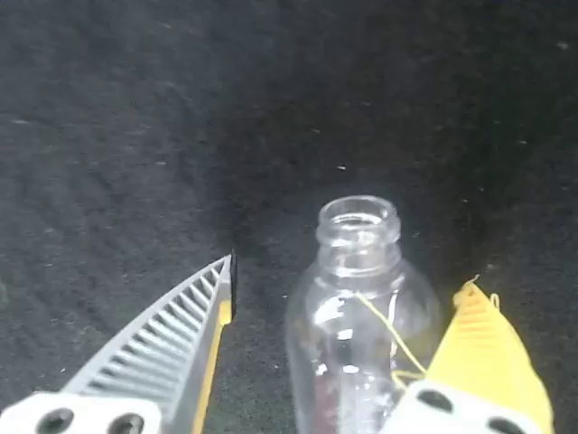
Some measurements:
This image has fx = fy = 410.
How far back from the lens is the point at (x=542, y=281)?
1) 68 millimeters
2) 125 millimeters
2
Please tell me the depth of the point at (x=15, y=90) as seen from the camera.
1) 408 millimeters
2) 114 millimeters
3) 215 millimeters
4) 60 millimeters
2
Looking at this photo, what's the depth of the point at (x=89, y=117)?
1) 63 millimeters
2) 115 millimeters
2
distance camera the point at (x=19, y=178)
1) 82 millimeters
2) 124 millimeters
2
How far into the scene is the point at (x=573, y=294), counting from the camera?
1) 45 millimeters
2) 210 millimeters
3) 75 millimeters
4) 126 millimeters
4
